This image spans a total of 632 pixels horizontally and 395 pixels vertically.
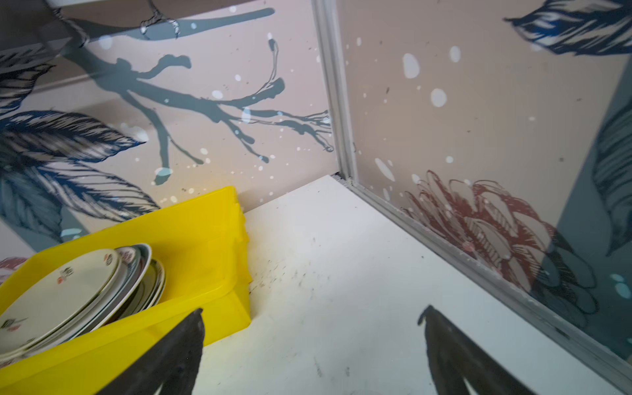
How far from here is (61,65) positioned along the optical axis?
0.346 metres

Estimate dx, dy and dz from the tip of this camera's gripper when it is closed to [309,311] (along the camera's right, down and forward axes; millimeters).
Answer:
(-6, 99, 210)

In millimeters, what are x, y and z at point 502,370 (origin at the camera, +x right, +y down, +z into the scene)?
(55, 48, 64)

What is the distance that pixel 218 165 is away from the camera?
1.638 ft

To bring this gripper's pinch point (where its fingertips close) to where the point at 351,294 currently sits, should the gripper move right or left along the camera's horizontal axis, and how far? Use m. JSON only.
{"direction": "right", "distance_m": 0.053}

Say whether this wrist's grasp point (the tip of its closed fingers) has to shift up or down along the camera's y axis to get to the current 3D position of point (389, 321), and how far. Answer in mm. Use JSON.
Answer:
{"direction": "down", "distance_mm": 94}

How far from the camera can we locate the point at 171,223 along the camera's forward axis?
1.424 ft

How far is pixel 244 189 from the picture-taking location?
54.5 centimetres

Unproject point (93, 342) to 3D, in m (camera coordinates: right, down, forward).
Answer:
(-0.226, 0.141, 0.227)

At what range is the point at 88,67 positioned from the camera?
35.9 cm

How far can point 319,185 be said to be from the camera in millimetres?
567

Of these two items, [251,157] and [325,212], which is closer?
[325,212]

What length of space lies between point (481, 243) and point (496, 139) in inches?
6.22

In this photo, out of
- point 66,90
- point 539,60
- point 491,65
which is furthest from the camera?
point 66,90

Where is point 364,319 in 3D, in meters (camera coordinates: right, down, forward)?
(0.064, 0.147, 0.280)

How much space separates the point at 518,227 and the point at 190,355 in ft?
1.175

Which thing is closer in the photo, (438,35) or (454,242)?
(438,35)

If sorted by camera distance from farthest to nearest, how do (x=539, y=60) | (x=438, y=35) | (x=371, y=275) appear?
(x=371, y=275) → (x=438, y=35) → (x=539, y=60)

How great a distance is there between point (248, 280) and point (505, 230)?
371 millimetres

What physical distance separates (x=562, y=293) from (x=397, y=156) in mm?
277

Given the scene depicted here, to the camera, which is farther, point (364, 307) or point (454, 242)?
point (454, 242)

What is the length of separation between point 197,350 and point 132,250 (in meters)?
0.378

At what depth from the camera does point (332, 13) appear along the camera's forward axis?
0.434m

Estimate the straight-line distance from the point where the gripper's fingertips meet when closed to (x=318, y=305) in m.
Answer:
0.233

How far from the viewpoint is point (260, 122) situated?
50.2cm

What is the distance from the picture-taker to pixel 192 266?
1.381ft

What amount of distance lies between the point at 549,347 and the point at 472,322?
63 millimetres
